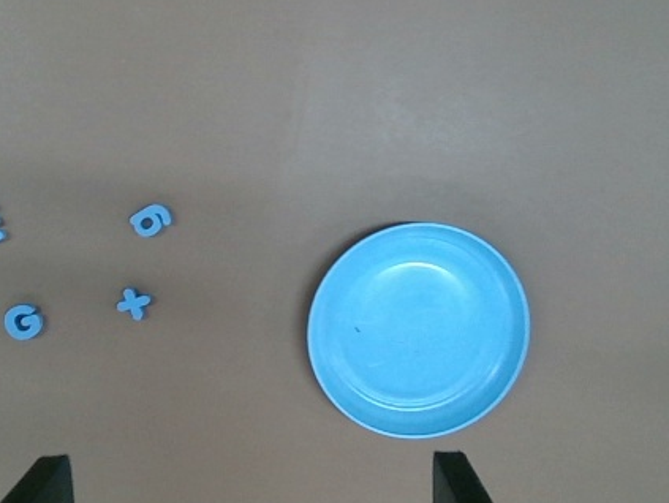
[request] How far does the point at column 548, row 43 lie from the point of view of this shot? Use inches. Just the number.
[reply] 21.4
[request] Depth to the point at column 326, row 334, please. Use inches. Just the number.
[reply] 21.9
[request] Where along the depth axis is the point at column 234, row 268, counting from the camera? Use inches. Just the number.
[reply] 21.6
[request] From the camera, how far is the point at column 437, row 209? Use inches. Just the number.
[reply] 22.0
[request] What is the distance between the camera and the point at column 557, row 139? Use inches. Just the number.
[reply] 22.0
